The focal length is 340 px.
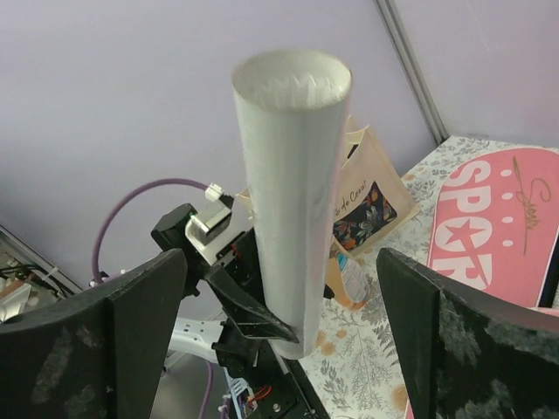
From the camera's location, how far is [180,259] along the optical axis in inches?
5.66

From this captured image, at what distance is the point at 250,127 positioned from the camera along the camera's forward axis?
0.18 m

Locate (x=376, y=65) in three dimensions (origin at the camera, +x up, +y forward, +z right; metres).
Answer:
(0.387, 0.893, 0.244)

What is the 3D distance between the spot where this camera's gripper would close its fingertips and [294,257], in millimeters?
120

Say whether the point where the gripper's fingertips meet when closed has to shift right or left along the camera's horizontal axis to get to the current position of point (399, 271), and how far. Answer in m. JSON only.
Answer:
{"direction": "right", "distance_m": 0.044}

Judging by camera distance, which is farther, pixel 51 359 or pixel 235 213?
pixel 235 213

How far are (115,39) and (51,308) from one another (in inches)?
29.87

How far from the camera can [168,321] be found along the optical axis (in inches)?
5.05

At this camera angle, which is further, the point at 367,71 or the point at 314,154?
the point at 367,71

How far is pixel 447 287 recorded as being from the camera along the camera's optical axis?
3.76 inches

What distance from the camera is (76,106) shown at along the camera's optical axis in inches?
27.32

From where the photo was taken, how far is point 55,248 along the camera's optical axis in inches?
30.09

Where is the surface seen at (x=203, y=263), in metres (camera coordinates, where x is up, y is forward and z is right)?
(-0.067, 0.459, -0.106)

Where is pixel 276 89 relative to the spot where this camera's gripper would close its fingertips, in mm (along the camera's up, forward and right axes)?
(92, 50, -2)

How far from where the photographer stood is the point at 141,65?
0.71m

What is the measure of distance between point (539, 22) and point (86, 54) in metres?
0.85

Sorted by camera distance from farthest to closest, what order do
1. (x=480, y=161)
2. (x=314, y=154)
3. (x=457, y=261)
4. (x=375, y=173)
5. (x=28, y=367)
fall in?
1. (x=480, y=161)
2. (x=375, y=173)
3. (x=457, y=261)
4. (x=314, y=154)
5. (x=28, y=367)

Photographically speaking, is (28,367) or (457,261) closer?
(28,367)

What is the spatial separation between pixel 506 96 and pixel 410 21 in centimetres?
29.0

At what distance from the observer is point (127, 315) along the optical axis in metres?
0.10

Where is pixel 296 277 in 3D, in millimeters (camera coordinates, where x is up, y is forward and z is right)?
(-54, 290, 11)

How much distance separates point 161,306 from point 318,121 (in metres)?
0.11

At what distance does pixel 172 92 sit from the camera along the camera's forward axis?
2.450 ft

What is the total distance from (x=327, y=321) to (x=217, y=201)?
433 mm

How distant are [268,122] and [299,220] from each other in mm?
80

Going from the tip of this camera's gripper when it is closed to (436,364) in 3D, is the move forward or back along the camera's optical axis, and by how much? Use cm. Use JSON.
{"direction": "back", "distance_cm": 5.6}

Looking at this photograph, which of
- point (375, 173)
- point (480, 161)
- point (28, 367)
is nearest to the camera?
point (28, 367)
